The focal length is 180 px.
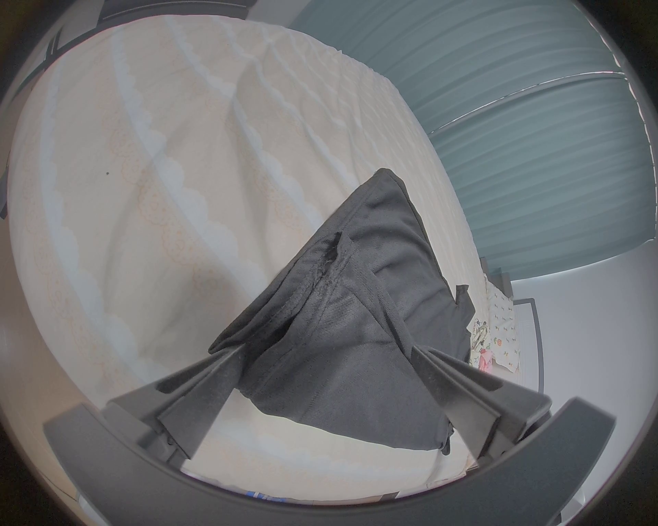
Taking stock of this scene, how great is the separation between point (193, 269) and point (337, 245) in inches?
4.02

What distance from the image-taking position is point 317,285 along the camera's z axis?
125 mm

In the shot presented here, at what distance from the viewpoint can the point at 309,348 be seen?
0.113 meters

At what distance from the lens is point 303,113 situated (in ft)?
0.568

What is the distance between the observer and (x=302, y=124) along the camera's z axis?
0.166m

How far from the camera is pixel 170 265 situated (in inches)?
3.00

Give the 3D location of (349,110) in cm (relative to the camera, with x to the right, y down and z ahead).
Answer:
(3.7, -27.2, 25.4)

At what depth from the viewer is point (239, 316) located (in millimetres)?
93

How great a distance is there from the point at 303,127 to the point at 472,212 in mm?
1761

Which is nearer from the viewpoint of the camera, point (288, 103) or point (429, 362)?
point (429, 362)

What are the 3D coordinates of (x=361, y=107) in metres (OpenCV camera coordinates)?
(0.069, -0.326, 0.295)

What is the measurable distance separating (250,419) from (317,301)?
0.091m

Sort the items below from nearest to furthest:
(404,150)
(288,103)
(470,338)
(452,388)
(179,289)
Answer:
(452,388)
(179,289)
(288,103)
(404,150)
(470,338)

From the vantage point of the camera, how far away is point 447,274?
0.388 meters

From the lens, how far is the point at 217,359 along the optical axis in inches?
2.66

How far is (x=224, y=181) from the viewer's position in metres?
0.100

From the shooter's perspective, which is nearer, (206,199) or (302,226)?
(206,199)

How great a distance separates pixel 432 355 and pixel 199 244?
138 millimetres

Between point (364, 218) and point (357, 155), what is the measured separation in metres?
0.112

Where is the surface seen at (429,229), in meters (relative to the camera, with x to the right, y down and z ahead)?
(0.225, -0.074, 0.358)

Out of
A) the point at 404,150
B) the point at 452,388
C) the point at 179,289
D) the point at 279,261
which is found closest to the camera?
the point at 452,388

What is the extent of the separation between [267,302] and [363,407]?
134 millimetres

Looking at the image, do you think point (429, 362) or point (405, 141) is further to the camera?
point (405, 141)
